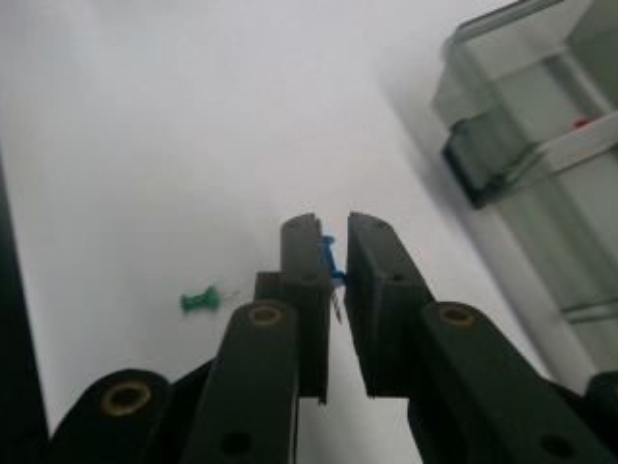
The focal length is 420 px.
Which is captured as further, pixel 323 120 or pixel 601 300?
pixel 323 120

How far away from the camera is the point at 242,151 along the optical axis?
0.581ft

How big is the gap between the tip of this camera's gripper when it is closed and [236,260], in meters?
0.061

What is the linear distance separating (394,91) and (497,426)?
0.156 m

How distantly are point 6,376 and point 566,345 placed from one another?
0.218 meters

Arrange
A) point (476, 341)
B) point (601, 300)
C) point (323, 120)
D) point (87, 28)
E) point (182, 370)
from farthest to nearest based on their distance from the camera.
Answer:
point (87, 28) → point (323, 120) → point (182, 370) → point (601, 300) → point (476, 341)

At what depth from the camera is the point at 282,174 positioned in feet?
0.567

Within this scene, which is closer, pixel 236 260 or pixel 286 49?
pixel 236 260

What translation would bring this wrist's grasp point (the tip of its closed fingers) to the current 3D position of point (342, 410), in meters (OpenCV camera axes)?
(0.007, 0.055, 0.033)

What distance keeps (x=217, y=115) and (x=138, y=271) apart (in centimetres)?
7.5

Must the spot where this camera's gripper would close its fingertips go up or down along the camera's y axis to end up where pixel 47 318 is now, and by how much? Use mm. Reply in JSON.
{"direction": "down", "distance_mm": 28}

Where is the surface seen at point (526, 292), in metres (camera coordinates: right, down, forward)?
(0.078, 0.022, 0.154)

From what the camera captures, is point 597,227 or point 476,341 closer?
point 476,341

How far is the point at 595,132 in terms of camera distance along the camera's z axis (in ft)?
0.438

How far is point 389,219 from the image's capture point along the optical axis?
0.541 feet

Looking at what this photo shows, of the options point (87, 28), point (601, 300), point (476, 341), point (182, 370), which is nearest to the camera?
point (476, 341)

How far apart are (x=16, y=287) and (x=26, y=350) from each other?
0.030 m

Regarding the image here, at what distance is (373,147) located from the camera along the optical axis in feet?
0.571

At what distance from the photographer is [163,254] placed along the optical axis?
16.6cm

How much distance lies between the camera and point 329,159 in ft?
0.570

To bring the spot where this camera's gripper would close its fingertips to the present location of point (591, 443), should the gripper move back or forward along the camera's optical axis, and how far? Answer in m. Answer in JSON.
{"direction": "back", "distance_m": 0.065}

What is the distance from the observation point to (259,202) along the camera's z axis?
0.557 ft

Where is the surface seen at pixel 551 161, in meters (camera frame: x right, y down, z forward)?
(0.081, -0.024, 0.143)

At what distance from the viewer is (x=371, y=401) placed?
0.146m

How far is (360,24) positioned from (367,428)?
0.169 meters

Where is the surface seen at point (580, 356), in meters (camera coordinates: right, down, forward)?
(0.092, 0.043, 0.146)

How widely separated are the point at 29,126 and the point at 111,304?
9.6cm
